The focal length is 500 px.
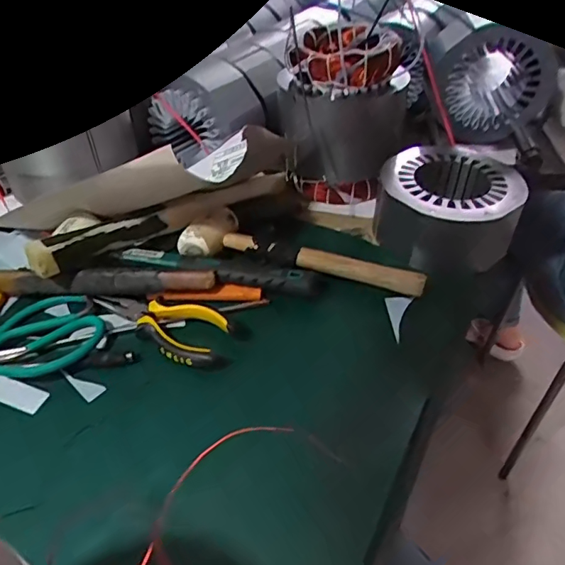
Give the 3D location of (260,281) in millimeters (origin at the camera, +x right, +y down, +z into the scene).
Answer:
(-22, -1, 500)

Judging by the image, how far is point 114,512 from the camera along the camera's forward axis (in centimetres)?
36.2

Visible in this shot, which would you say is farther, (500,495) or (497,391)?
(497,391)

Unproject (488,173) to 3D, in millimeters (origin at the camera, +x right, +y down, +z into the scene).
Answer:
(230, -121, 559)

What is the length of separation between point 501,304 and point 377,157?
3.023 feet

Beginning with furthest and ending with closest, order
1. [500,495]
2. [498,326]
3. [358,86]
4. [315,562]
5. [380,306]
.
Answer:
[498,326]
[500,495]
[358,86]
[380,306]
[315,562]

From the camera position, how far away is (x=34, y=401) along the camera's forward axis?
431 mm

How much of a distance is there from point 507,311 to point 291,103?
1.061m

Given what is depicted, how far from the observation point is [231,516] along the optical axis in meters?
0.353

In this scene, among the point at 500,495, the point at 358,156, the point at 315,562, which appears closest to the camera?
the point at 315,562

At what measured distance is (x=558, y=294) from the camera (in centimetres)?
94.6

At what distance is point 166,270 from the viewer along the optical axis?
51.0cm

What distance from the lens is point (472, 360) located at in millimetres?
1600

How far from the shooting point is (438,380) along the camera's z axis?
0.788m

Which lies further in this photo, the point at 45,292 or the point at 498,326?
the point at 498,326

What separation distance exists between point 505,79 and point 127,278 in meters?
0.566

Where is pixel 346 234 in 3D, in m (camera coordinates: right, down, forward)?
(0.077, -0.058, 0.606)

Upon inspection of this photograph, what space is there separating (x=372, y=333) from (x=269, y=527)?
0.681 ft

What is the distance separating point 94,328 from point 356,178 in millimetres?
364

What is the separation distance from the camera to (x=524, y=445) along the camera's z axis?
4.070 feet

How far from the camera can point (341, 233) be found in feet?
1.991

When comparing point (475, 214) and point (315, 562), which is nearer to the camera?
point (315, 562)

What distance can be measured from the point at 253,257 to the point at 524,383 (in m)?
1.293
